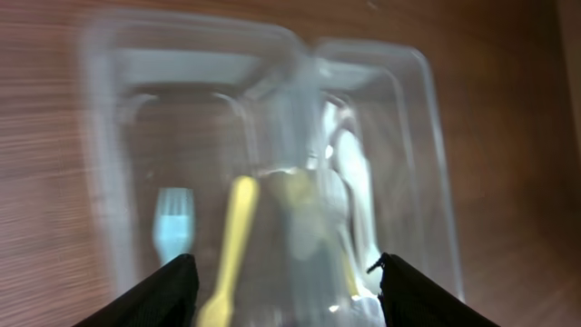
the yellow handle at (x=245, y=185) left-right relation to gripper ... Left.
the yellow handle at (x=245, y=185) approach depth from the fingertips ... 0.165 m.
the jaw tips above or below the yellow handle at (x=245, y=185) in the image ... Below.
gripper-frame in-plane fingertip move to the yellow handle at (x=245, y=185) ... 0.042 m left, then 0.066 m down.
